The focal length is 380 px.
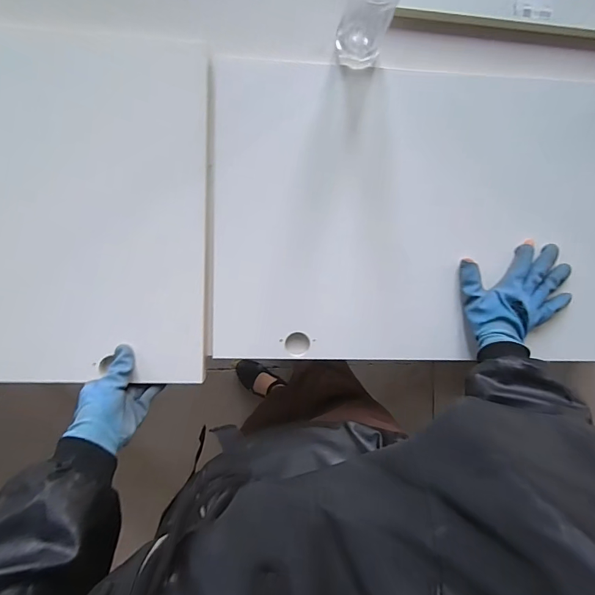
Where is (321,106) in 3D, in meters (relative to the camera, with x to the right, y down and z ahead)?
(0.035, -0.265, 0.504)

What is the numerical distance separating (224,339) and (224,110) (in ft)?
1.02

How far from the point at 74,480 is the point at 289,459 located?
0.703 ft

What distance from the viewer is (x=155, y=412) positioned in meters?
1.27

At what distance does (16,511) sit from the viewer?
0.39 metres

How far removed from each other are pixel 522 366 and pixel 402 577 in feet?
1.06

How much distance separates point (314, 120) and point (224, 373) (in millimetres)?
1032

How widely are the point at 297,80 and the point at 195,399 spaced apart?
3.574 feet

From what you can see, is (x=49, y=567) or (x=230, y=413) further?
(x=230, y=413)

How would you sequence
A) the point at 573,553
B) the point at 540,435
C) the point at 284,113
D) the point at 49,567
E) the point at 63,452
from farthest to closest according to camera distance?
the point at 284,113 > the point at 63,452 > the point at 49,567 > the point at 540,435 > the point at 573,553

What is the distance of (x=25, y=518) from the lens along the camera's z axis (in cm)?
38.3

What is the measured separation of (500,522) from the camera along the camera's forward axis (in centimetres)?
21.1

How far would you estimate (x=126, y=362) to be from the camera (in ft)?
1.77

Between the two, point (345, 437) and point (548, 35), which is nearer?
point (345, 437)

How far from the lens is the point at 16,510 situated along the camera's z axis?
1.266 ft

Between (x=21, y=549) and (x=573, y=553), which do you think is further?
(x=21, y=549)

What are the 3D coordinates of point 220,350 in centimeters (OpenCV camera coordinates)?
(-10.6, 7.4, 55.4)

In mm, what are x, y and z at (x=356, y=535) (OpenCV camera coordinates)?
(36, 138, 226)

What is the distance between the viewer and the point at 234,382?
1360 mm

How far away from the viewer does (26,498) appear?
395 millimetres

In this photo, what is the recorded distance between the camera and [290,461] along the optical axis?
43.5cm

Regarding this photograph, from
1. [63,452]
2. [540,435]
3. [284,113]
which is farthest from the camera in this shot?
[284,113]

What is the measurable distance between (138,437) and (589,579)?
1.26 metres
